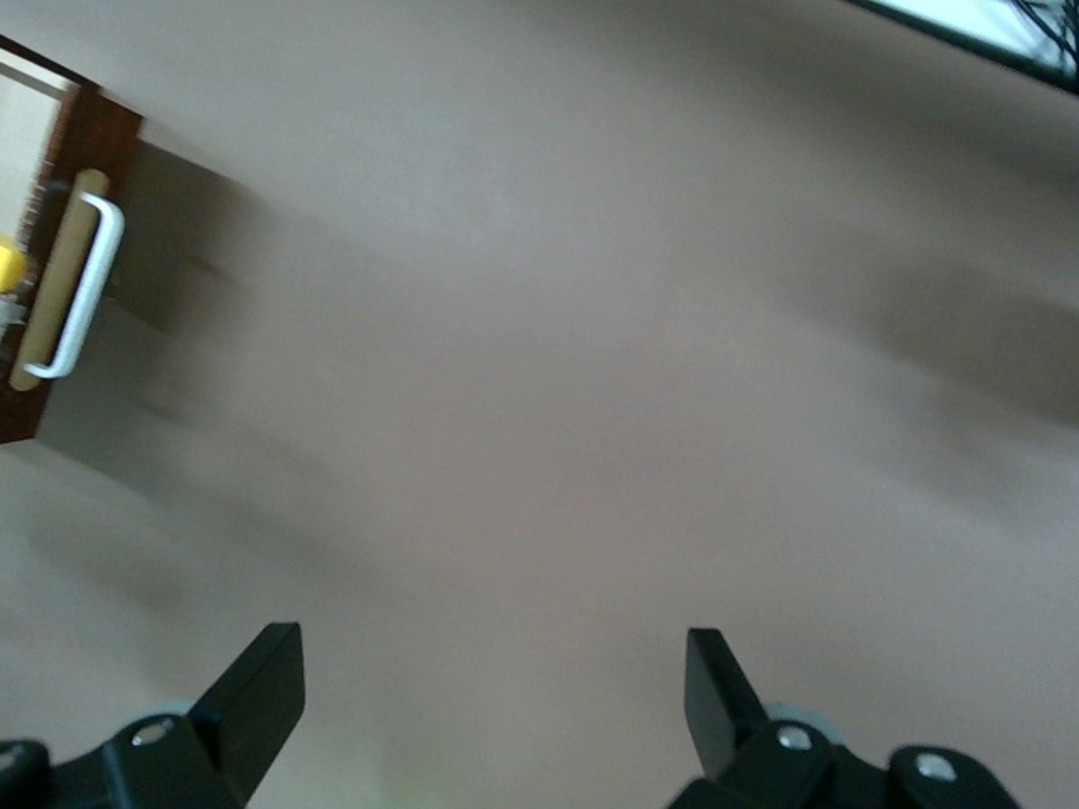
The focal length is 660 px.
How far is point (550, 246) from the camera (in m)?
0.64
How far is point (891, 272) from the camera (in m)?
0.59
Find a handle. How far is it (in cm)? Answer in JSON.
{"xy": [110, 228], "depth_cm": 55.3}
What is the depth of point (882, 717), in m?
0.62
